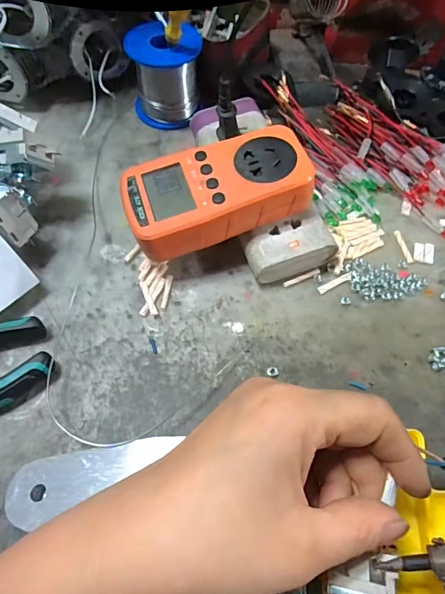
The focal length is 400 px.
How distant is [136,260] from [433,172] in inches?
10.08

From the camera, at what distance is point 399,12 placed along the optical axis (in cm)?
37.8

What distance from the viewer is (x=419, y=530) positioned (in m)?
0.212

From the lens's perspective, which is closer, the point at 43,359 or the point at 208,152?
the point at 43,359

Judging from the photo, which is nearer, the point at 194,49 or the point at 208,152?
the point at 208,152

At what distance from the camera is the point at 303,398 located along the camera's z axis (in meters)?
0.145

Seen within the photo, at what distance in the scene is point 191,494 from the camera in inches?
5.27

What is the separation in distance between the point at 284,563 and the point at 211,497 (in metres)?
0.033

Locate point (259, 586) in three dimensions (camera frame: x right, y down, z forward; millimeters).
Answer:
(12, 95, 130)

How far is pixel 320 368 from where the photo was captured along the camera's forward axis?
0.873ft

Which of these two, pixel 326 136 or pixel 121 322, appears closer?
pixel 121 322

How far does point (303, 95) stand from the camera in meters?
0.392

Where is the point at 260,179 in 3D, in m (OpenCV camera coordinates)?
(0.025, -0.078, 0.265)

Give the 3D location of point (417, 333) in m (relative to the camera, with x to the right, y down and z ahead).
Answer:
(0.138, 0.026, 0.282)

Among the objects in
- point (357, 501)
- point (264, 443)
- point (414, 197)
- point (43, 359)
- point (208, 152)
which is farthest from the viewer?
point (414, 197)

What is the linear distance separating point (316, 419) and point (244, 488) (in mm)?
35

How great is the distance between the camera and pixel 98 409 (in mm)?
250

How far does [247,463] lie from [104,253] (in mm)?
220

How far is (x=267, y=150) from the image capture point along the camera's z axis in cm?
27.5

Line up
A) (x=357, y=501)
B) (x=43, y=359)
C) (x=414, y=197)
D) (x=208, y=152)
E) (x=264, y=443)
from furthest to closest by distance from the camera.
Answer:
(x=414, y=197) > (x=208, y=152) > (x=43, y=359) > (x=357, y=501) > (x=264, y=443)

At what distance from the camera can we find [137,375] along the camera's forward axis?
261 mm

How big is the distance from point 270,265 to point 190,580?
0.192m

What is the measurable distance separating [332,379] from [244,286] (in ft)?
0.298
